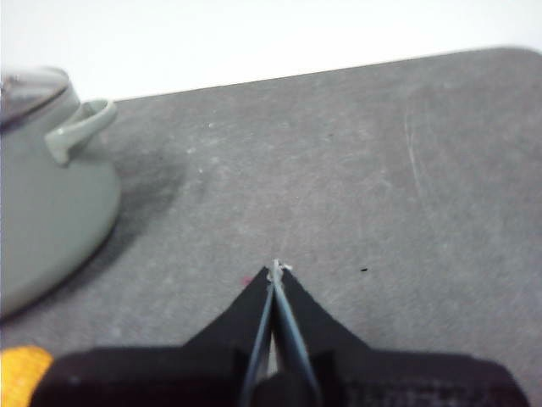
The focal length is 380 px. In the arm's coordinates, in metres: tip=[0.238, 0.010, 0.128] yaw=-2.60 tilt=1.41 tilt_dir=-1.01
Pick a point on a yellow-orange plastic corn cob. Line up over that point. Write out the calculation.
Yellow-orange plastic corn cob: at (24, 375)
Going straight down, the gripper lands: below the picture
Offset right in the picture ≈ -0.139 m
Offset up in the picture ≈ 0.030 m
Picture right, in the arm's axes = (cos(yaw), sin(yaw)) = (cos(-2.60), sin(-2.60)) = (-0.857, -0.516)
Picture up, in the arm's axes = (-sin(yaw), cos(yaw)) = (0.516, -0.857)
Move = offset right × picture right + offset up × picture up = -0.139 × (-0.857, -0.516) + 0.030 × (0.516, -0.857) = (0.135, 0.046) m
New position = tip + move = (0.238, 0.010) + (0.135, 0.046) = (0.373, 0.056) m
Distance to move = √(0.135² + 0.046²) = 0.143 m
Lined up before moving (within 0.02 m)? 0.143 ≥ 0.02, so no
